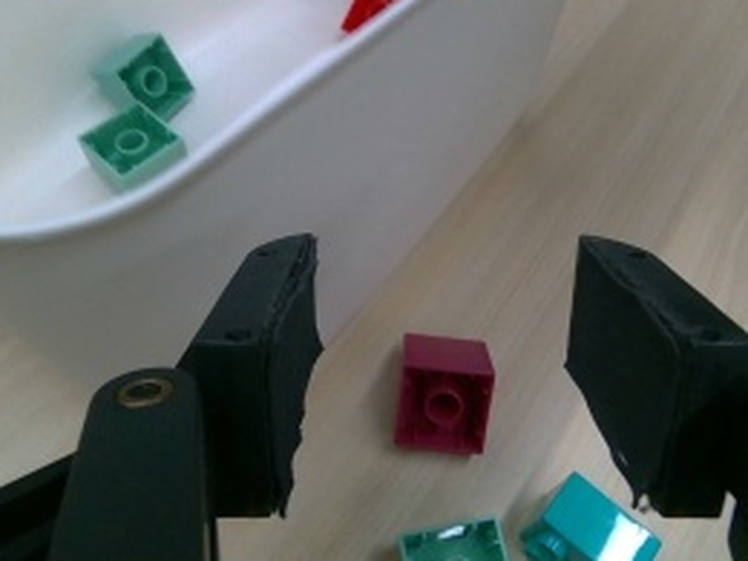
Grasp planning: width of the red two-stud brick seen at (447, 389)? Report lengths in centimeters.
Somewhere near 3.2 cm.
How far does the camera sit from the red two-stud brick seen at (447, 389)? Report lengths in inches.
Roughly 8.4 in.
